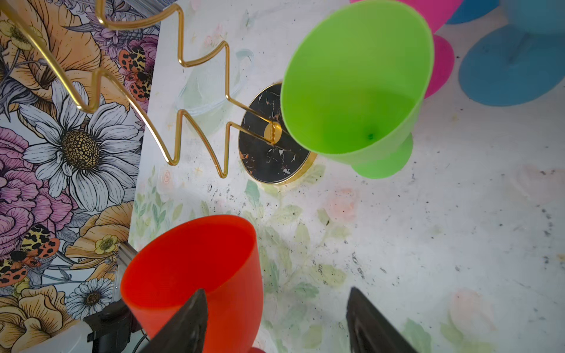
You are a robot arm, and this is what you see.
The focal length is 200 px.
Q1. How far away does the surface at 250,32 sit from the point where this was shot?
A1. around 15.4 in

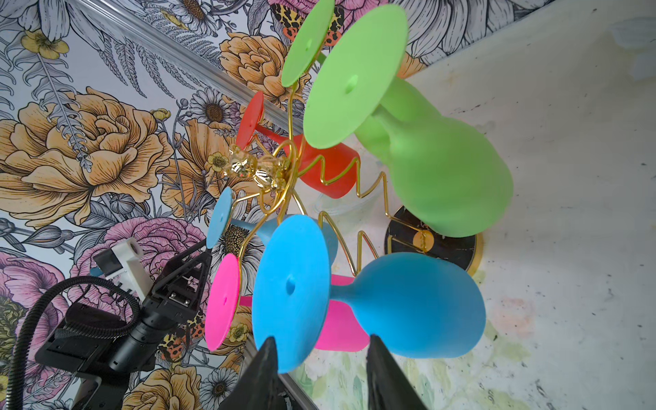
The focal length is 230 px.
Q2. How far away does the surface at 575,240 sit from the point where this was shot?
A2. around 10.1 in

